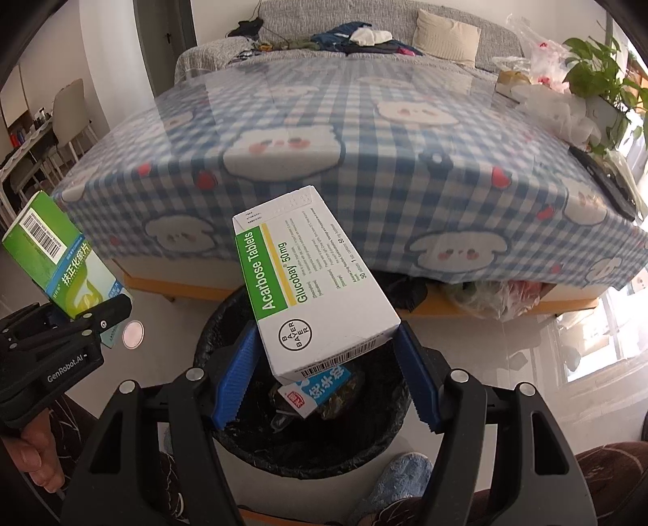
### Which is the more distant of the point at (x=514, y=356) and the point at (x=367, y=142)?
the point at (x=514, y=356)

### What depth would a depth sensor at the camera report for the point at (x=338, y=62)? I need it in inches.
17.9 inches

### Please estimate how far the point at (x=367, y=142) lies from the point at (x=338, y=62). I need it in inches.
18.4 inches

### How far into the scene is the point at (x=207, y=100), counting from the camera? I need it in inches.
12.2 inches

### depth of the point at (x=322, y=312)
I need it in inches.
4.3 inches

